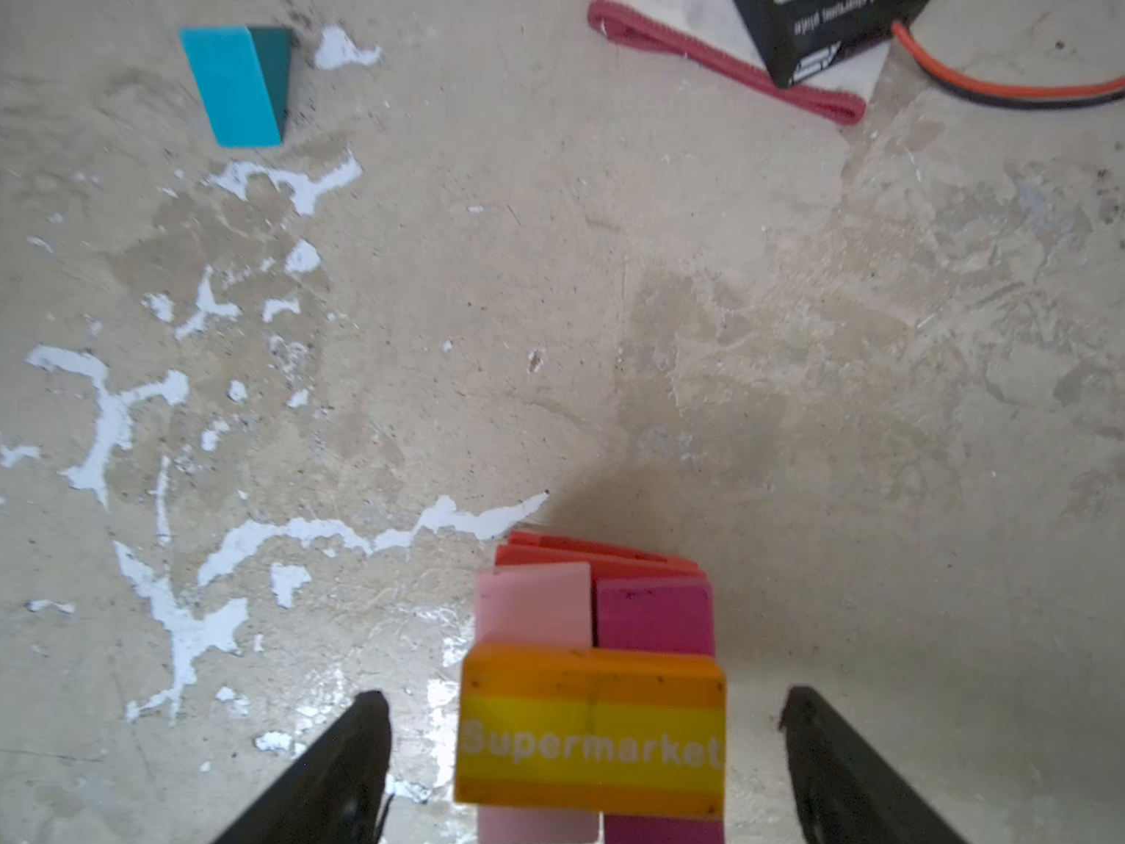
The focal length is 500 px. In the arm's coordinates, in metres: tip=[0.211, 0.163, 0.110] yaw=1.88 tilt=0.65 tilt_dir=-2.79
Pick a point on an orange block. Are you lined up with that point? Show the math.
Orange block: pixel (592, 729)
Going straight down, the gripper lands at: (580, 700)
Error right in the picture ≈ 0.003 m
Error up in the picture ≈ -0.005 m
Picture right, in the arm's axes = (cos(yaw), sin(yaw)) = (cos(1.88), sin(1.88)) = (-0.304, 0.953)
Picture up, in the arm's axes = (-sin(yaw), cos(yaw)) = (-0.953, -0.304)
Move = error right × picture right + error up × picture up = 0.003 × (-0.304, 0.953) + (-0.005) × (-0.953, -0.304) = (0.004, 0.004) m
Target = tip + move = (0.211, 0.163) + (0.004, 0.004) = (0.215, 0.167) m
Distance to move = √(0.004² + 0.004²) = 0.006 m
Lined up (within 0.02 m)? 0.006 < 0.02, so yes
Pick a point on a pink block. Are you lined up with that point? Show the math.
Pink block: pixel (529, 601)
Going straight down, the gripper lands at: (580, 700)
Error right in the picture ≈ -0.013 m
Error up in the picture ≈ 0.019 m
Picture right, in the arm's axes = (cos(yaw), sin(yaw)) = (cos(1.88), sin(1.88)) = (-0.304, 0.953)
Picture up, in the arm's axes = (-sin(yaw), cos(yaw)) = (-0.953, -0.304)
Move = error right × picture right + error up × picture up = -0.013 × (-0.304, 0.953) + 0.019 × (-0.953, -0.304) = (-0.014, -0.018) m
Target = tip + move = (0.211, 0.163) + (-0.014, -0.018) = (0.197, 0.145) m
Distance to move = √((-0.014)² + (-0.018)²) = 0.023 m
Lined up (within 0.02 m)? 0.023 ≥ 0.02, so no
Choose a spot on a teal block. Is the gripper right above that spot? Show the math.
Teal block: pixel (239, 59)
Going straight down, the gripper lands at: (580, 700)
Error right in the picture ≈ -0.143 m
Error up in the picture ≈ 0.217 m
Picture right, in the arm's axes = (cos(yaw), sin(yaw)) = (cos(1.88), sin(1.88)) = (-0.304, 0.953)
Picture up, in the arm's axes = (-sin(yaw), cos(yaw)) = (-0.953, -0.304)
Move = error right × picture right + error up × picture up = -0.143 × (-0.304, 0.953) + 0.217 × (-0.953, -0.304) = (-0.163, -0.202) m
Target = tip + move = (0.211, 0.163) + (-0.163, -0.202) = (0.048, -0.039) m
Distance to move = √((-0.163)² + (-0.202)²) = 0.260 m
Lined up (within 0.02 m)? 0.260 ≥ 0.02, so no
